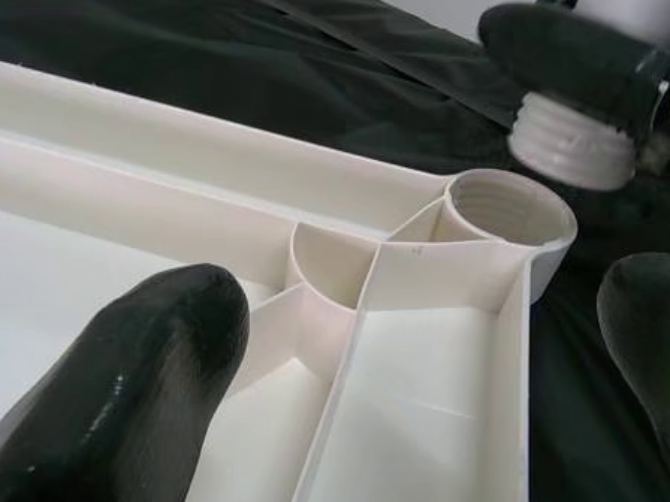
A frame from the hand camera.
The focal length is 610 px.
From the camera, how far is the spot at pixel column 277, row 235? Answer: 19.9 cm.
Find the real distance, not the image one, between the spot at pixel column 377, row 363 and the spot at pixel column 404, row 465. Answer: 3.1 cm.
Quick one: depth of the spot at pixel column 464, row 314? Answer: 20.0 cm.
